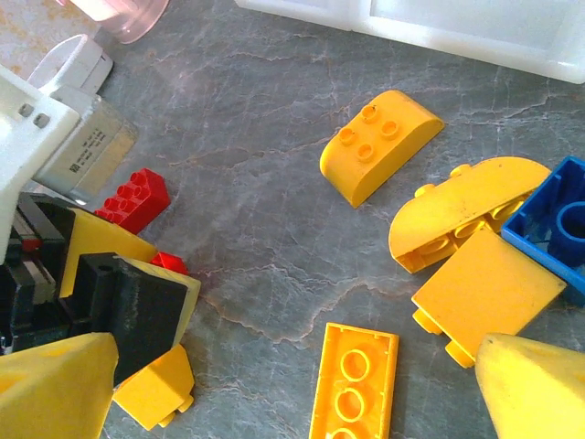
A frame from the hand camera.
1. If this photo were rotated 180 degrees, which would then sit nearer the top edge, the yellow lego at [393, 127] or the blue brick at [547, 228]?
the blue brick
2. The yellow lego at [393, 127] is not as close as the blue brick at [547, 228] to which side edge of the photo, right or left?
right
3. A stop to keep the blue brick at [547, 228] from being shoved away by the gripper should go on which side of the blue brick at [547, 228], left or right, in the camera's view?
right
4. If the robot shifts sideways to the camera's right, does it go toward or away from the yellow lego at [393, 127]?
toward
